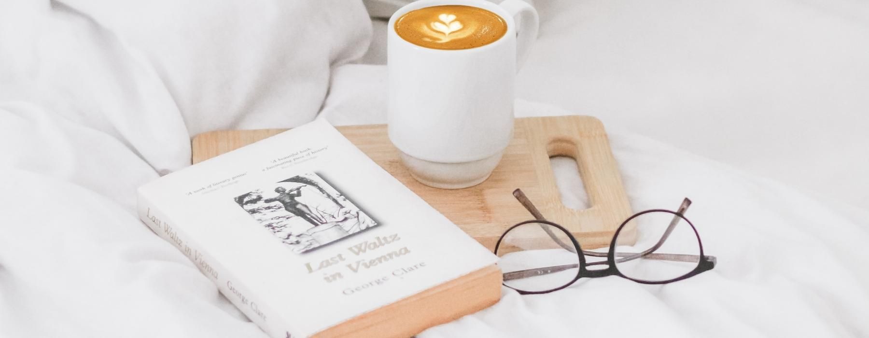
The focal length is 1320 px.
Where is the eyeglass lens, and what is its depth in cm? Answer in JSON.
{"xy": [538, 257], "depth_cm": 82.0}
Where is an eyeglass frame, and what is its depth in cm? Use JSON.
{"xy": [612, 253], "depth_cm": 80.0}
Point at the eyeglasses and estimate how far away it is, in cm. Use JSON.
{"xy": [625, 255], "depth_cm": 81.4}
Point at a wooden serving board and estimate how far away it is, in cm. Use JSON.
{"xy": [502, 181], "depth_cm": 89.4}
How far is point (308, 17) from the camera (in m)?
0.98
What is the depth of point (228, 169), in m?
0.84
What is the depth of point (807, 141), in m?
0.98
